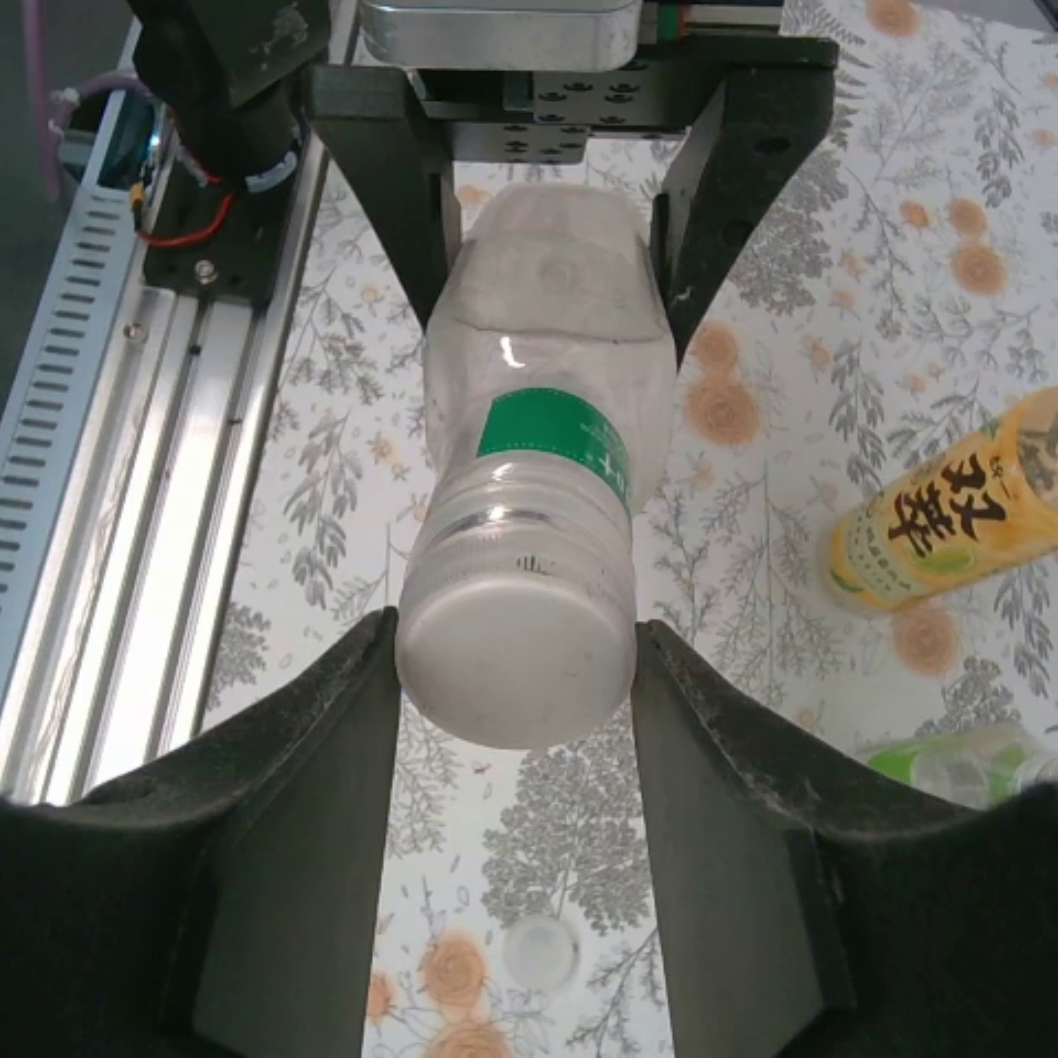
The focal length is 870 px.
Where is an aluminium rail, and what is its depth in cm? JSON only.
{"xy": [148, 441], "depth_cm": 45.7}
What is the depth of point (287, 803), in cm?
7.8
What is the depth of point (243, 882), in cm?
6.6
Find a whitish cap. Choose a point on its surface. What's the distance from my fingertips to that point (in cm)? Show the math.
Where the fingertips would meet: at (516, 637), depth ≈ 14.9 cm
Whitish cap: at (519, 640), depth ≈ 13.3 cm
Ahead = object depth - fingertip depth = 13.3 - 14.9 = -1.6 cm
Right of the fingertips ≈ 0.1 cm
Down from the fingertips ≈ -0.2 cm
Total distance = √(ahead² + right² + down²) = √((-1.6)² + 0.1² + (-0.2)²) = 1.6 cm
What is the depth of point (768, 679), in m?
0.467
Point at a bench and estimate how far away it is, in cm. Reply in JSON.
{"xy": [851, 243], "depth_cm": 56.6}
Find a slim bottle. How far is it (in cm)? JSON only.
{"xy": [554, 333], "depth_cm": 19.4}
